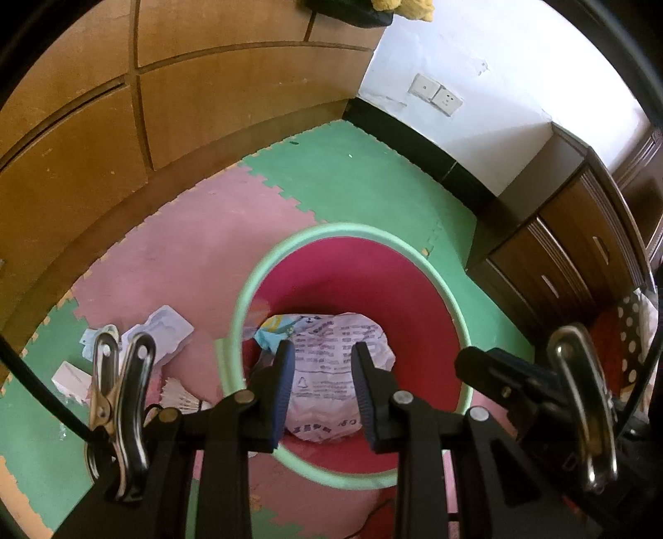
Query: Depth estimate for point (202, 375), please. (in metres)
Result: I'd say 0.379 m.
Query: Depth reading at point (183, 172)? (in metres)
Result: Depth: 0.480 m.
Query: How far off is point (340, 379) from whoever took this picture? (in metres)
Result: I'd estimate 0.276 m.
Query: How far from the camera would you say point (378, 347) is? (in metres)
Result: Around 0.312 m.
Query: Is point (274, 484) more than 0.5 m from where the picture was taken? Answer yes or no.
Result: No.
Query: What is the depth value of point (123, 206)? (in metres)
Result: Close to 0.386 m.
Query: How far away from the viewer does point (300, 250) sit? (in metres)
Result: That's 0.237 m.
